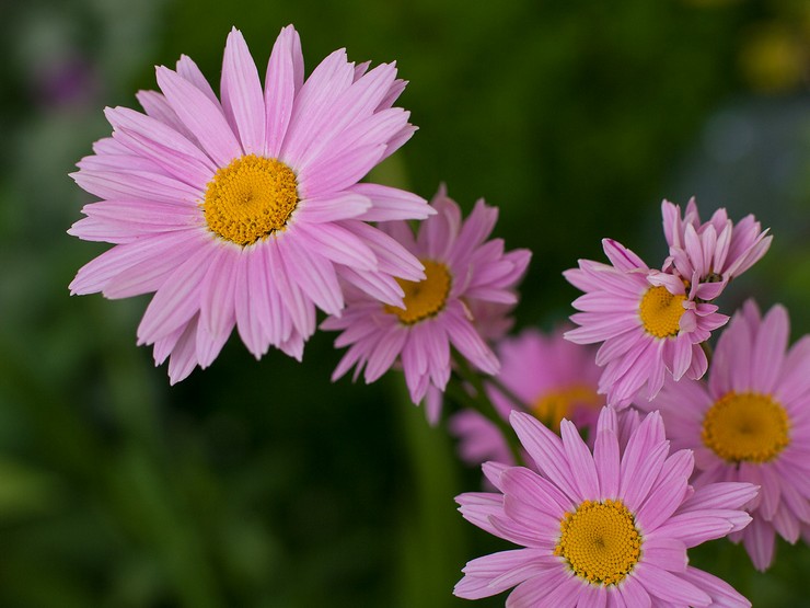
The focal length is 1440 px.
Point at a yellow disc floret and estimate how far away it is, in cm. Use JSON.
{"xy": [250, 199], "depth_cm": 26.0}
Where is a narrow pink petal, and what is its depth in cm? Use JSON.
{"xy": [128, 260], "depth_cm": 25.0}
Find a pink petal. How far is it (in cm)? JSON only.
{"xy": [200, 117], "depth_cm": 25.7}
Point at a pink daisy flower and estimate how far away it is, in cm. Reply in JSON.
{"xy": [246, 203], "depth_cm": 25.9}
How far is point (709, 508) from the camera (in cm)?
23.5
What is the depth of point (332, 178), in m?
0.25
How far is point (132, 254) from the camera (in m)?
0.25
